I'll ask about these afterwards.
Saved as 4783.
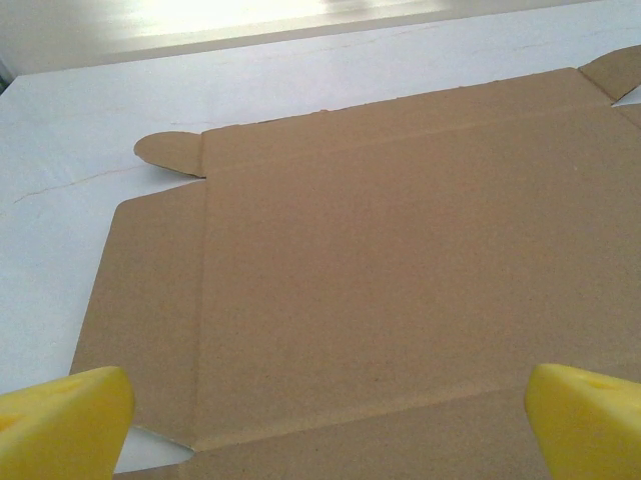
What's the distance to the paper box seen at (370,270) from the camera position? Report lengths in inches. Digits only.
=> 7.5
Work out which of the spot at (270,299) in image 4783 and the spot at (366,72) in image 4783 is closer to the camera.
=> spot at (270,299) in image 4783
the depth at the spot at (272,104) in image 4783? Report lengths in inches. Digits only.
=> 11.8
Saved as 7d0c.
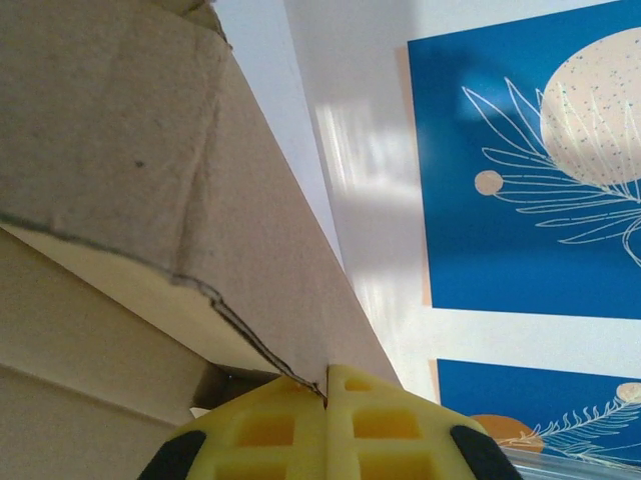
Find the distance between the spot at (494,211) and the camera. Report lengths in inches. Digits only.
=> 21.3
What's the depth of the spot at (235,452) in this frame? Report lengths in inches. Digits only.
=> 2.4
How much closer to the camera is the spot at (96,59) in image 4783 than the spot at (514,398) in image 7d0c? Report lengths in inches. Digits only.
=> 12.8
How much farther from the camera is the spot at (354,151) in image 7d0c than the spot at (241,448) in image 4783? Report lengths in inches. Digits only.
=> 16.2
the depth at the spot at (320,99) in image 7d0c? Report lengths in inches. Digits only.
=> 20.7
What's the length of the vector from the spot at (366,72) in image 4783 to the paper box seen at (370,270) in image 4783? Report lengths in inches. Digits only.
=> 7.8
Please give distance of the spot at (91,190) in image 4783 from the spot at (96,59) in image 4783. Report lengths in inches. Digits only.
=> 8.8
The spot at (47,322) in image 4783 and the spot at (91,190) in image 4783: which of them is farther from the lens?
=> spot at (91,190) in image 4783
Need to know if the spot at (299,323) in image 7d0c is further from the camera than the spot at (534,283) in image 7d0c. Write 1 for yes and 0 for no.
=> 0
